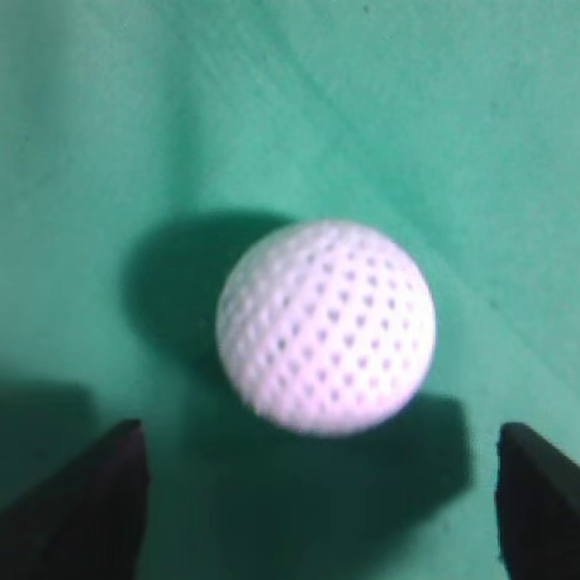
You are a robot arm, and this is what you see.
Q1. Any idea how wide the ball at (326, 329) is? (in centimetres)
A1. 4.2 centimetres

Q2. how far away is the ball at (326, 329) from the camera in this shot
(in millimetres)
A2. 110 millimetres

